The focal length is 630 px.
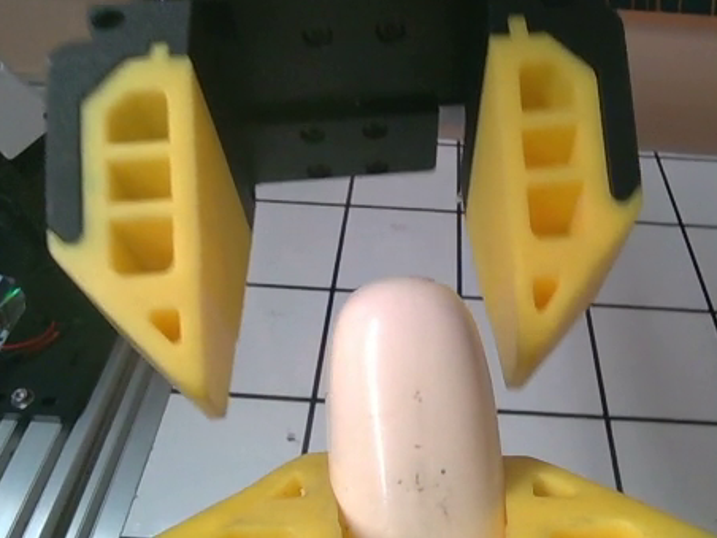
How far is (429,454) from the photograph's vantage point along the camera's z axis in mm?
73

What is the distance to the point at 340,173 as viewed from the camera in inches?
6.71

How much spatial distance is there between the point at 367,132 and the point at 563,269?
0.072 meters

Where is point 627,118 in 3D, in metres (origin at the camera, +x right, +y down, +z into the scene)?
(0.050, -0.028, 0.112)

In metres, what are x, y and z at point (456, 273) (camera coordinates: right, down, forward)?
(0.080, 0.004, 0.508)

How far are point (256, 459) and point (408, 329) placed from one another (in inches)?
13.78

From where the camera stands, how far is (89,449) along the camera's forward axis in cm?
41.5

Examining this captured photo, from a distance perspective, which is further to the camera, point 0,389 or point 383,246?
point 383,246

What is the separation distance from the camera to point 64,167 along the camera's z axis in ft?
0.371

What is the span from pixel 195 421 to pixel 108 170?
339mm

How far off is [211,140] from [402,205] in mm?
448

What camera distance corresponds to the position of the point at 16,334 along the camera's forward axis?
46.2cm

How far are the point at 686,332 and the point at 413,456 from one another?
459 mm

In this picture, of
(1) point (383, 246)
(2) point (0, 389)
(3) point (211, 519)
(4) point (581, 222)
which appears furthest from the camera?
(1) point (383, 246)

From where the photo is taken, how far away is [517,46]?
116mm

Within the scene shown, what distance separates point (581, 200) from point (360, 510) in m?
0.067

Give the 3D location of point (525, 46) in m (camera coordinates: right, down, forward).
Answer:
(0.032, -0.042, 0.116)

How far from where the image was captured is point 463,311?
8.6cm

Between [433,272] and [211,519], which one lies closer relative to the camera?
[211,519]

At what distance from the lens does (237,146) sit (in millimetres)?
141

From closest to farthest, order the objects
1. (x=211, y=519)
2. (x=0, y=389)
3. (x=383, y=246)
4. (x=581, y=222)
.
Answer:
1. (x=211, y=519)
2. (x=581, y=222)
3. (x=0, y=389)
4. (x=383, y=246)

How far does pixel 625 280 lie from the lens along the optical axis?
0.498 m

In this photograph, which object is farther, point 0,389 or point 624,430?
point 0,389
